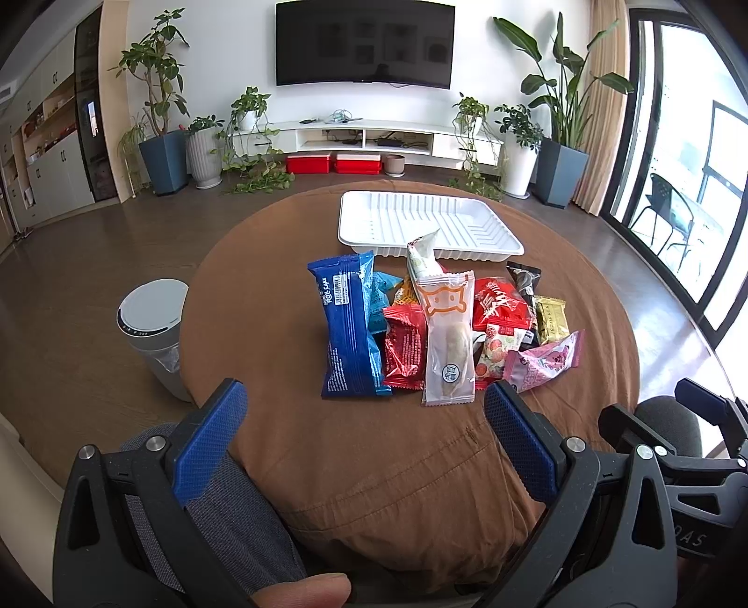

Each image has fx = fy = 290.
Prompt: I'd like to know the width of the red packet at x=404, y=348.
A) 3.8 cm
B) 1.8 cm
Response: A)

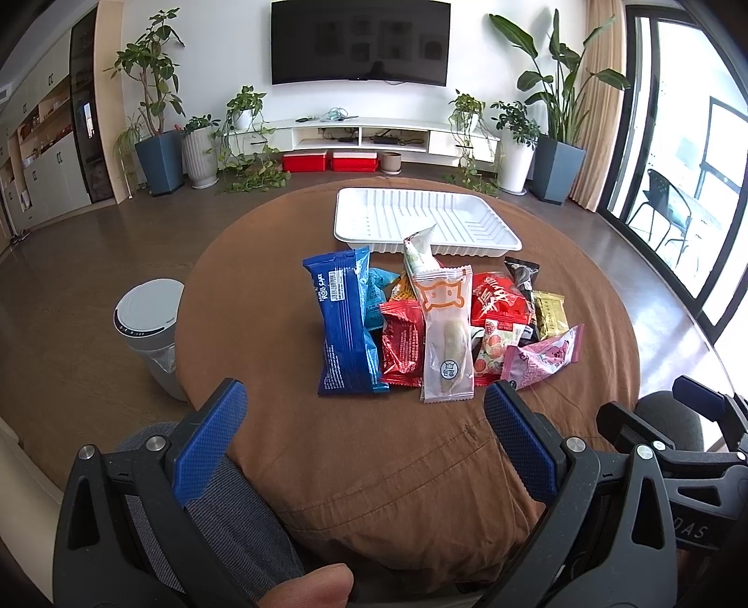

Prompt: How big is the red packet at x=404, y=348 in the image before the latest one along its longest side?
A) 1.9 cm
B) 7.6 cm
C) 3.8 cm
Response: B)

